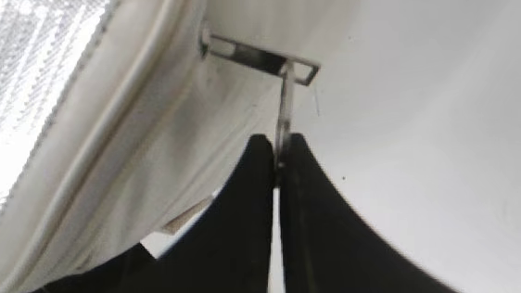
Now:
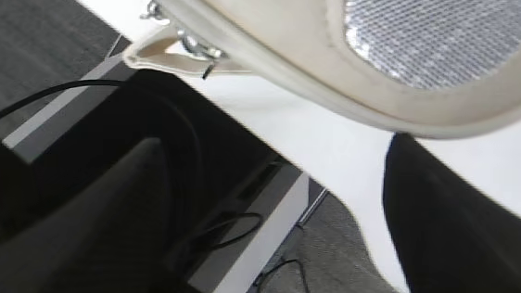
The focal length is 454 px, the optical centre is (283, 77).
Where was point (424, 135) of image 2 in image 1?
moved
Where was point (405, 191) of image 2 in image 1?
on the gripper
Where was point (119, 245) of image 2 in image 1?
on the gripper
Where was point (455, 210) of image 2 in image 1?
on the gripper
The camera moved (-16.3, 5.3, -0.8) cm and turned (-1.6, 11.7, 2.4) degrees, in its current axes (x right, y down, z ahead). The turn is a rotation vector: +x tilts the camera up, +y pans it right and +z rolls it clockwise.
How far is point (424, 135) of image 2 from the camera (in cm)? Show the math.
Same point in image 1: it moved, so can't triangulate
Estimated depth ≈ 12.0 cm
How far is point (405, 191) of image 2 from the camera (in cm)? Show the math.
Same point in image 1: it moves with the camera, so can't triangulate
Estimated depth ≈ 10.4 cm
